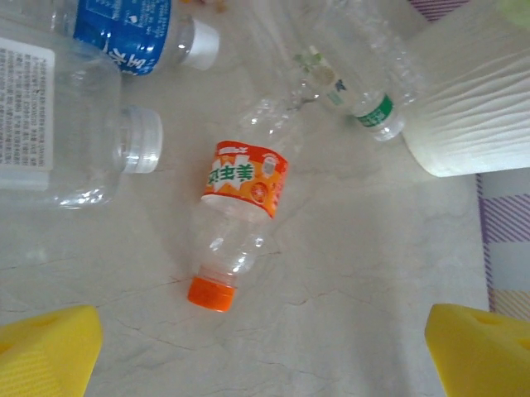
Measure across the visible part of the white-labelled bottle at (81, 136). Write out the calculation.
True span ≈ 8.4 cm
Edge pixels: (81, 42), (81, 207)
Span in pixels = 207 - 42 = 165 px
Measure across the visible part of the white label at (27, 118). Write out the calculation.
True span ≈ 6.6 cm
Edge pixels: (27, 45), (27, 188)
Span in pixels = 188 - 45 = 143 px
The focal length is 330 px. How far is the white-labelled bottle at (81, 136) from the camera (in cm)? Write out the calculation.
Depth = focal length · true span / span in pixels = 330 · 8.4 / 165 = 16.8 cm
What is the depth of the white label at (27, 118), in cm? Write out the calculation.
Depth = focal length · true span / span in pixels = 330 · 6.6 / 143 = 15.2 cm
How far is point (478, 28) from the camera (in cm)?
35.1
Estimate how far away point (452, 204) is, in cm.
52.3
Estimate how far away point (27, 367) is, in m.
0.066
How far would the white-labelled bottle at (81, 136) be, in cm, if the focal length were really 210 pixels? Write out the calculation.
Depth = focal length · true span / span in pixels = 210 · 8.4 / 165 = 10.7 cm
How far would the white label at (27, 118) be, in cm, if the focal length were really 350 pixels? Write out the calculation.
Depth = focal length · true span / span in pixels = 350 · 6.6 / 143 = 16.2 cm
